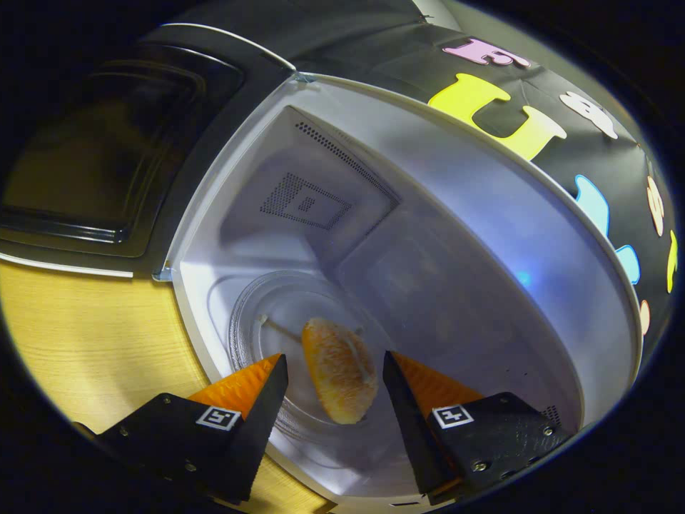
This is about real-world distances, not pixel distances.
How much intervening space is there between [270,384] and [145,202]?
168 millimetres

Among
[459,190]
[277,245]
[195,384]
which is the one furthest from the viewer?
[277,245]

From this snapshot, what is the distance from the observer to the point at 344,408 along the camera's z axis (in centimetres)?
12.4

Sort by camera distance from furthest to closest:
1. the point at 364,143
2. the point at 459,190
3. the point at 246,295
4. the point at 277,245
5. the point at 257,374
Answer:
1. the point at 277,245
2. the point at 246,295
3. the point at 257,374
4. the point at 364,143
5. the point at 459,190

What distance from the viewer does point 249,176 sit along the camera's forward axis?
0.507 feet

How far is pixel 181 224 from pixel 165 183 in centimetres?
4.5

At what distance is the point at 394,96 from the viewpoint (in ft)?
0.24

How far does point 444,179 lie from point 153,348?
0.789 feet

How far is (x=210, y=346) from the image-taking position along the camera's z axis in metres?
0.14

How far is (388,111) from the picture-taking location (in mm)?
76

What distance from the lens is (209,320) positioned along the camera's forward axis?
160mm

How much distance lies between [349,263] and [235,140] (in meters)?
0.29

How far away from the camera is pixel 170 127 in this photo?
0.305 ft

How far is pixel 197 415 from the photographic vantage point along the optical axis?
0.175 ft

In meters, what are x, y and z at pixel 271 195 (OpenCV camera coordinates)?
(-0.066, -0.066, 0.200)

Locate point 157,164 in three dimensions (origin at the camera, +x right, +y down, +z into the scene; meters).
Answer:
(-0.126, -0.074, 0.107)

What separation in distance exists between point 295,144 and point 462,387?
210mm

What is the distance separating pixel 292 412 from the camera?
0.483ft

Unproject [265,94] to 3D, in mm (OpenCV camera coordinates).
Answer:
(-50, -124, 110)

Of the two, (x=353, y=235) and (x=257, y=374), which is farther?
(x=353, y=235)

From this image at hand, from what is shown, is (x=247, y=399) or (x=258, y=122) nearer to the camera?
(x=247, y=399)

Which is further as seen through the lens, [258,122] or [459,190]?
[258,122]

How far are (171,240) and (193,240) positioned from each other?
0.02 meters
